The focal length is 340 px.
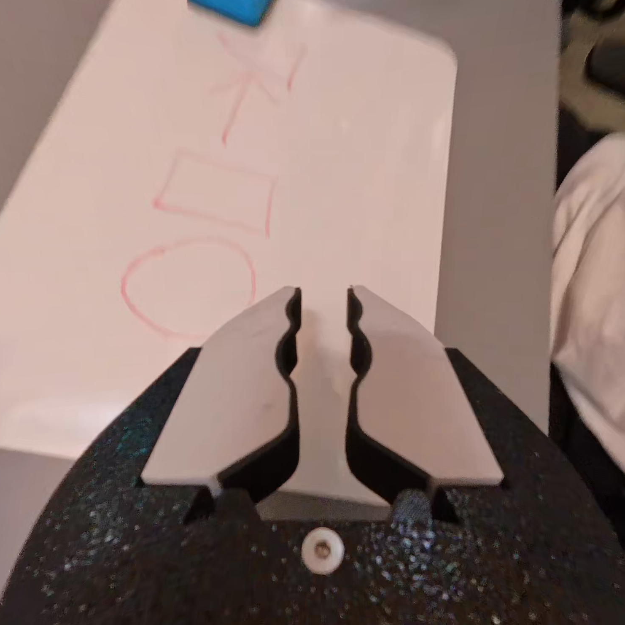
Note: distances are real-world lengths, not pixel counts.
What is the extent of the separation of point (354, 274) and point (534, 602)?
16.5cm

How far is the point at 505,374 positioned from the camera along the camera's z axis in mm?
193

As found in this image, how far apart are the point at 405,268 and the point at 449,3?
24.2cm

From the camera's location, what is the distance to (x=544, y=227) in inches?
8.98

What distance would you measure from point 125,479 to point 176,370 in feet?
0.10

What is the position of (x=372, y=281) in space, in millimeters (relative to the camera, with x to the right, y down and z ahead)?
(36, -18, 196)

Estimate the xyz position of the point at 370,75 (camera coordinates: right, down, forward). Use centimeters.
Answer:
(4.2, -16.6, 24.0)

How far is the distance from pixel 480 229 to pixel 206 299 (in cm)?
17.7

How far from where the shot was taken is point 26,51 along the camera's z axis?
0.670ft

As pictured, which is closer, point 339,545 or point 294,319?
point 339,545

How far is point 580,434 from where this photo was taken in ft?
0.94

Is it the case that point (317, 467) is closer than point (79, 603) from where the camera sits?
No

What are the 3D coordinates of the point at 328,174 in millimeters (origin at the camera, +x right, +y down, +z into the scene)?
(11, -86, 212)

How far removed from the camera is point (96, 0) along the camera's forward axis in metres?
0.22

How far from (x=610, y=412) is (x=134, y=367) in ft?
1.08

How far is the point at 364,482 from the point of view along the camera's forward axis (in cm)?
7.5

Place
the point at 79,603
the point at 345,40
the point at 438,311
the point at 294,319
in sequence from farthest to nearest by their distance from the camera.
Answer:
1. the point at 345,40
2. the point at 438,311
3. the point at 294,319
4. the point at 79,603

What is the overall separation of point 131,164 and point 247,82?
3.62 inches

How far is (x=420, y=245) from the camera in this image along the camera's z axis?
0.21 m

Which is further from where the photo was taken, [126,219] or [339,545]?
[126,219]

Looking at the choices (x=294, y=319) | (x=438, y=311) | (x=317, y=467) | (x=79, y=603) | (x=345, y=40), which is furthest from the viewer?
(x=345, y=40)

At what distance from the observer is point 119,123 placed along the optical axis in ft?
0.66

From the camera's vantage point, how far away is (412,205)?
0.22 m
